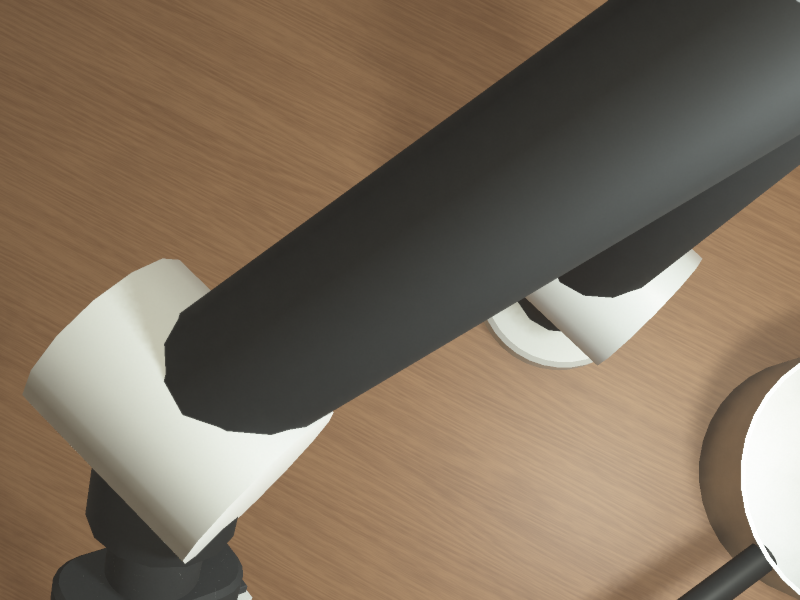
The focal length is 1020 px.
the depth at the surface at (507, 167) (inches)? Round it. 15
the depth at the surface at (613, 110) (inches)? Round it. 14
the depth at the surface at (759, 533) (inches)? Round it. 32
the depth at the surface at (765, 457) (inches)? Round it. 33
the depth at the surface at (553, 272) (inches)? Round it. 16
the depth at the surface at (557, 452) (inches)? Round it. 33
distance the surface at (613, 110) and the surface at (221, 515)
I need it in inches. Round it. 10
From the camera, how far is the surface at (221, 515) (inches)? Round it. 18
